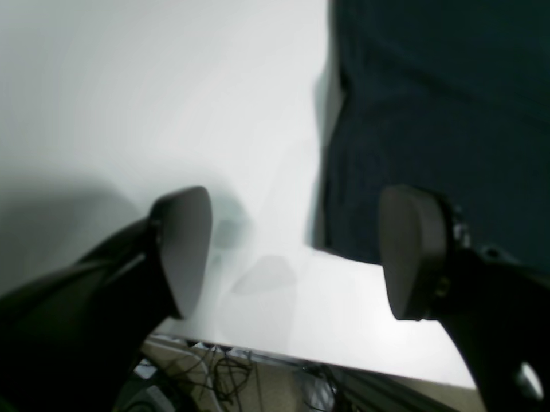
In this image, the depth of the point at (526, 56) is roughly 23 centimetres.
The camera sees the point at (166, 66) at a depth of 18 centimetres.
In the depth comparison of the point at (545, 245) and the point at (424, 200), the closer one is the point at (424, 200).
